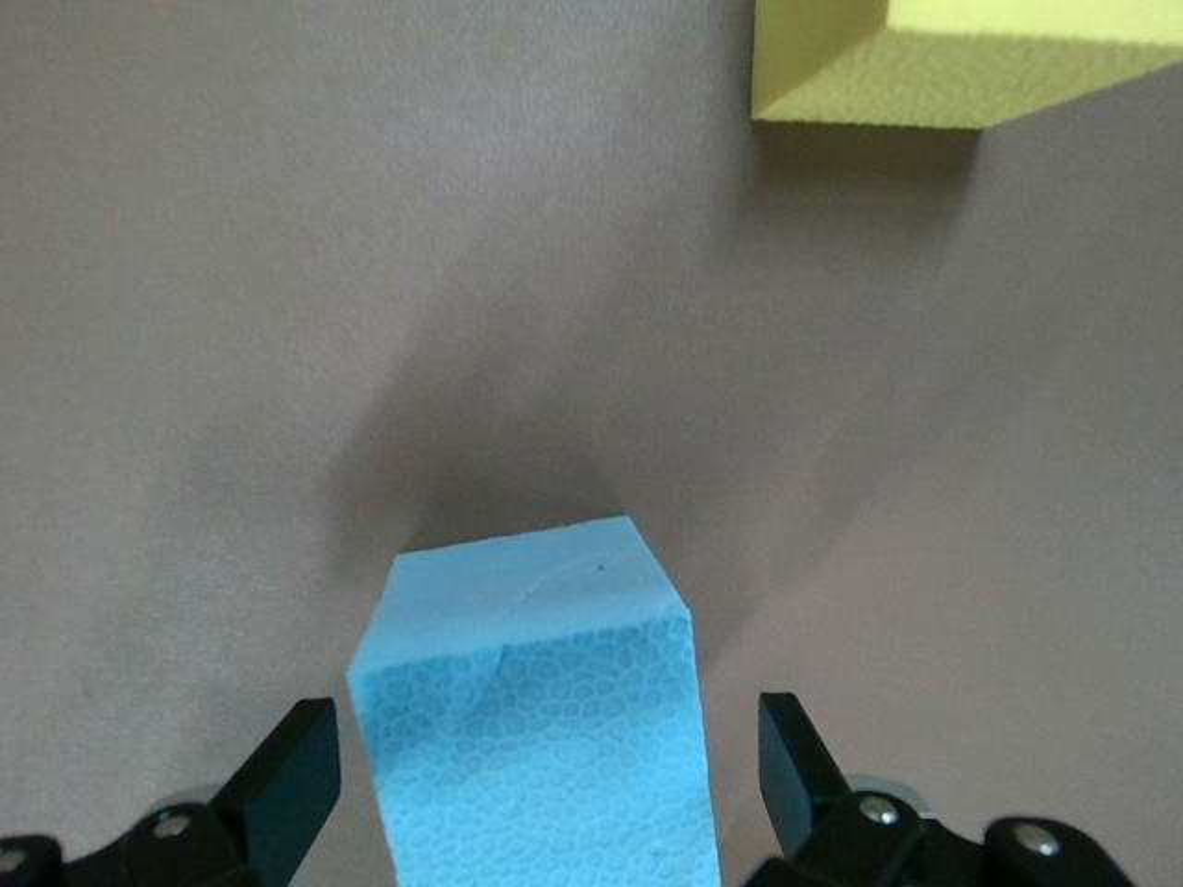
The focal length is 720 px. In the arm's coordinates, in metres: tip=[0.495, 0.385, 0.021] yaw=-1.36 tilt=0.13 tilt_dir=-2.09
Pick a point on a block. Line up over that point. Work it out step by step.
Block: pixel (524, 679)
Spot straight below the gripper: (548, 706)
Error right in the image: about -0.005 m
Error up in the image: about 0.028 m
Image right, in the arm's axes = (cos(yaw), sin(yaw)) = (cos(-1.36), sin(-1.36)) = (0.209, -0.978)
Image up, in the arm's axes = (-sin(yaw), cos(yaw)) = (0.978, 0.209)
Move = error right * image right + error up * image up = -0.005 * (0.209, -0.978) + 0.028 * (0.978, 0.209) = (0.026, 0.011) m
Goal = tip + move = (0.495, 0.385) + (0.026, 0.011) = (0.521, 0.396) m
Distance to move = sqrt(0.026^2 + 0.011^2) = 0.028 m
Already lined up (within 0.02 m)? 0.028 >= 0.02, so no
